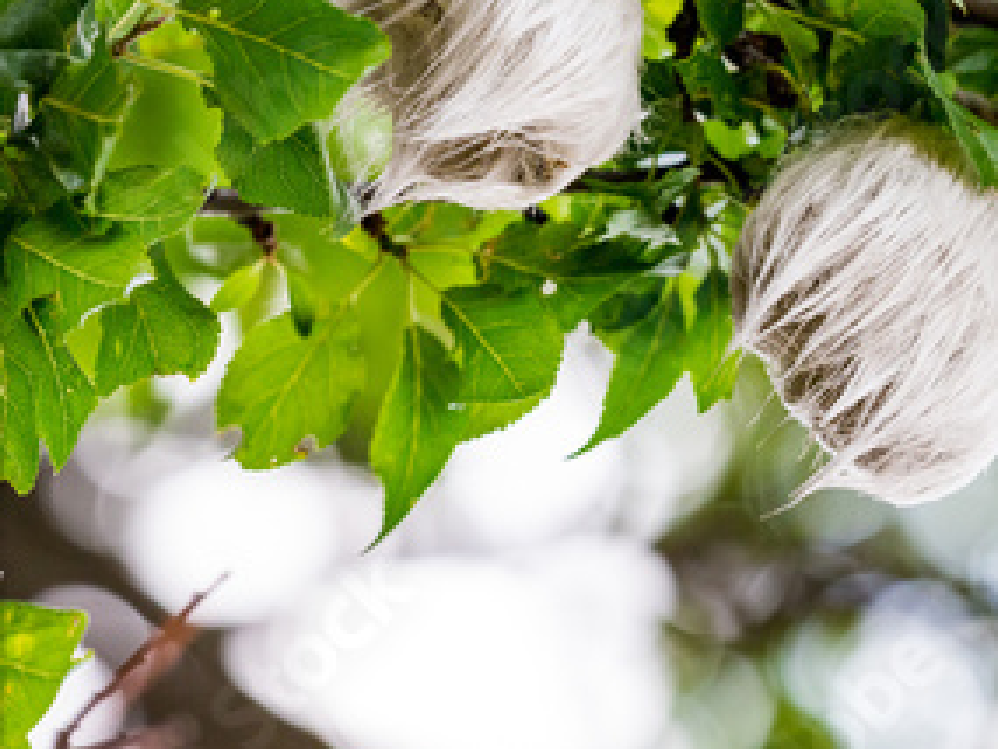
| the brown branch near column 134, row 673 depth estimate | 55.1 cm |
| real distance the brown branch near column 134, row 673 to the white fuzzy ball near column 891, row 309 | 21.1 cm |
